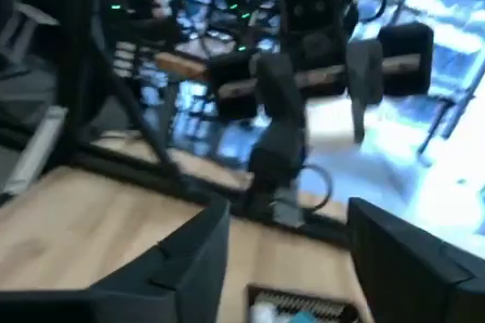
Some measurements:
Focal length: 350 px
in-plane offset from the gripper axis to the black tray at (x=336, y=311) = 3.4 in to the right / 11.4 in down
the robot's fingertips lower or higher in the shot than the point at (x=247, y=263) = higher
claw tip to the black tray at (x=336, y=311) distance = 15.7 in
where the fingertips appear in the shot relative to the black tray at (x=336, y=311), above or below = above
